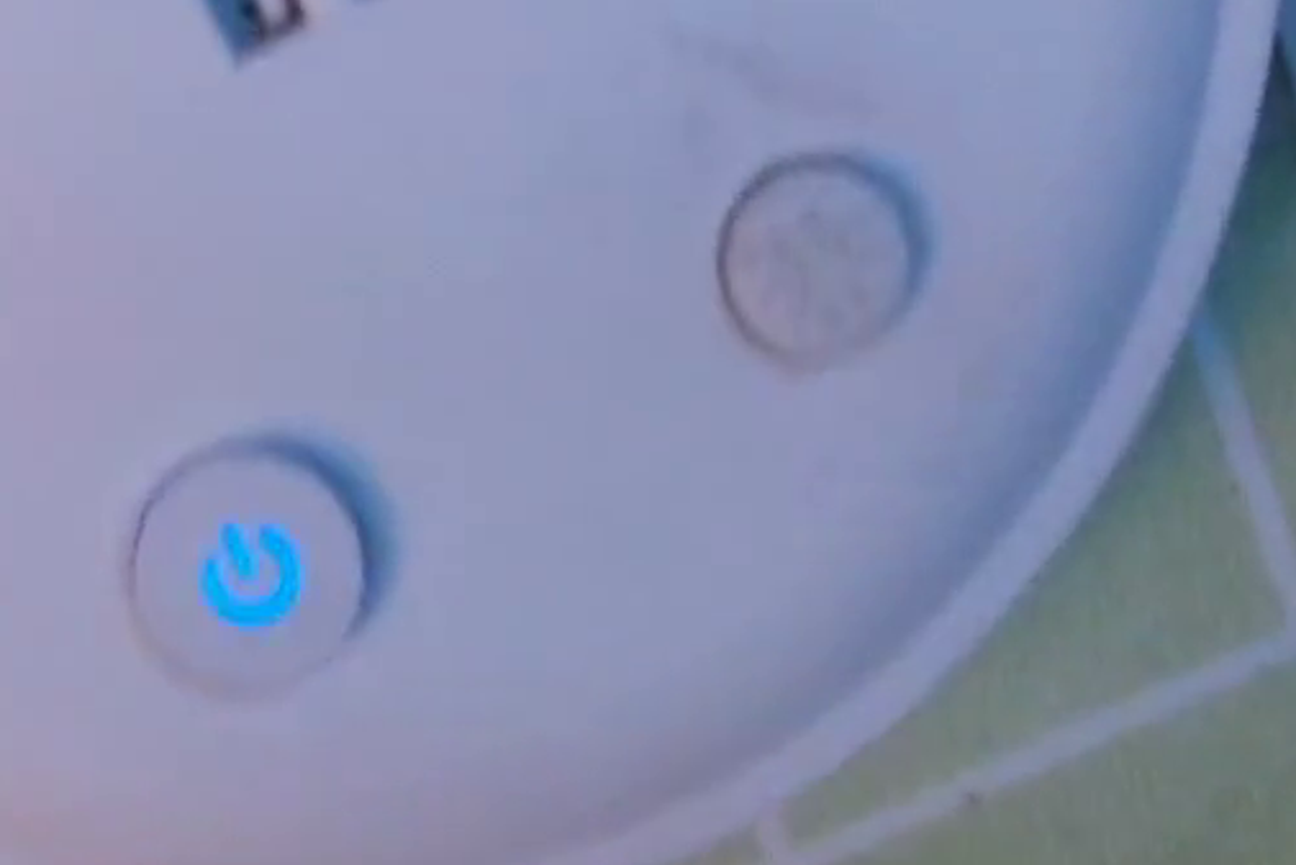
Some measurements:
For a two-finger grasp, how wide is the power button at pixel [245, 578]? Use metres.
0.016m
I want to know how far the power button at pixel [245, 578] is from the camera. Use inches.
6.2in
